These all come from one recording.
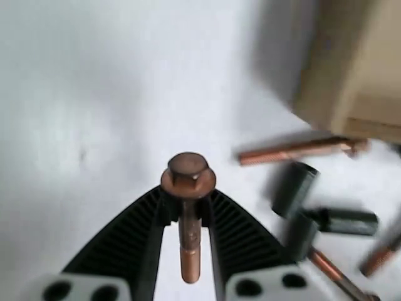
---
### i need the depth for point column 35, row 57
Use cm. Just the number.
15.5

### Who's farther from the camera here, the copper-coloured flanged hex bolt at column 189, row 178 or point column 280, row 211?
point column 280, row 211

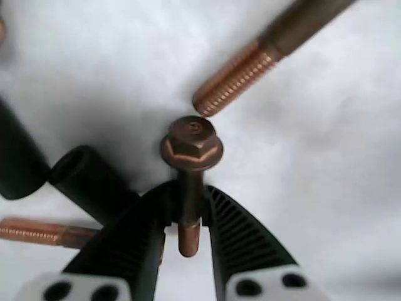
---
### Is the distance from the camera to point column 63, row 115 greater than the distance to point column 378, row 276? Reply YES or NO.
NO

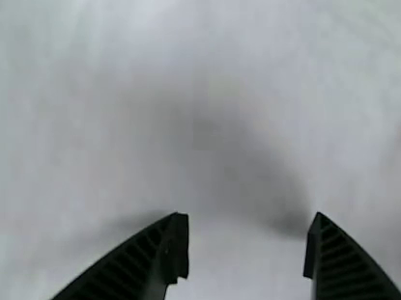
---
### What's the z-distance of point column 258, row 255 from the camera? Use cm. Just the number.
12.6

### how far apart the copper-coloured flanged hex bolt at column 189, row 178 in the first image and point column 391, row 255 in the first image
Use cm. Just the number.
17.3

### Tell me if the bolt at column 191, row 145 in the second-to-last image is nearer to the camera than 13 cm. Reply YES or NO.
YES

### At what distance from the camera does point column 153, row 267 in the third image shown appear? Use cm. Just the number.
10.3

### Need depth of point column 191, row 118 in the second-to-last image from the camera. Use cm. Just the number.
9.5

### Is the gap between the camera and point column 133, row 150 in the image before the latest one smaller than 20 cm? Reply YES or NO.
YES

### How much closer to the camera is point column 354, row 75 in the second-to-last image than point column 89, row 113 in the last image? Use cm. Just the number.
3.2

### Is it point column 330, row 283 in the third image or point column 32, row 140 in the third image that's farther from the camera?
point column 32, row 140 in the third image

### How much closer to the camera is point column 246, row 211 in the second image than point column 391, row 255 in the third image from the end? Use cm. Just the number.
8.7

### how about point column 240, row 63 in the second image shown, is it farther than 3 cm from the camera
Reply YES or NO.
YES

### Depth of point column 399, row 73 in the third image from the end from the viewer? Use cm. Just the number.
15.8

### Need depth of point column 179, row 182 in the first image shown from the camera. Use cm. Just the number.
11.3

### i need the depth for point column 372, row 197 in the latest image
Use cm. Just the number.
12.5

